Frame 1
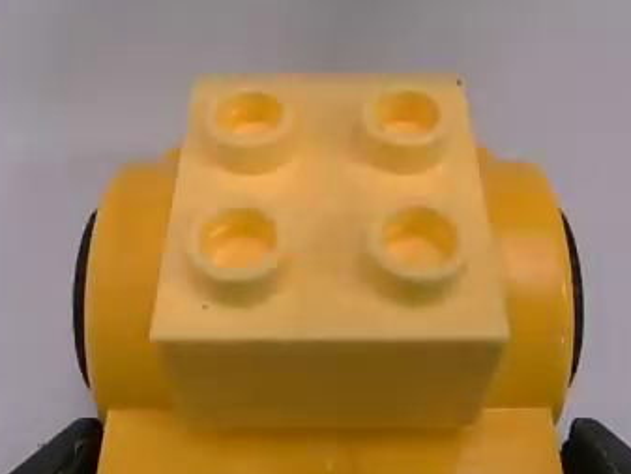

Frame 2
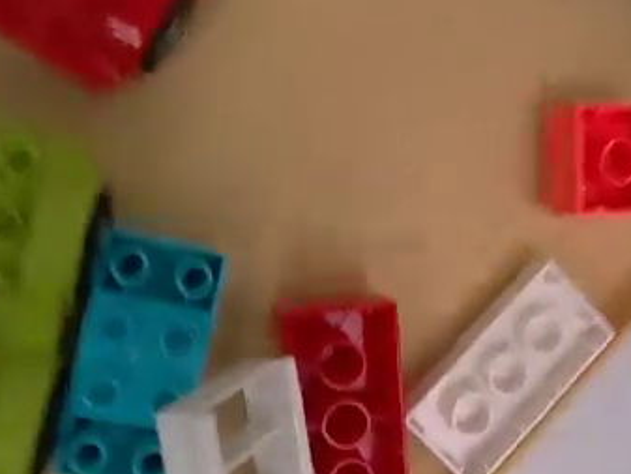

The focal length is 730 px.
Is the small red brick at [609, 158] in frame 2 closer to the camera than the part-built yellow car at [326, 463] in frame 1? no
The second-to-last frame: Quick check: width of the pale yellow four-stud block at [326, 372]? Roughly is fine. about 32 mm
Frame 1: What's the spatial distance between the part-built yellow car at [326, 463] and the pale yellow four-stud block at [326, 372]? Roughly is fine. about 16 mm
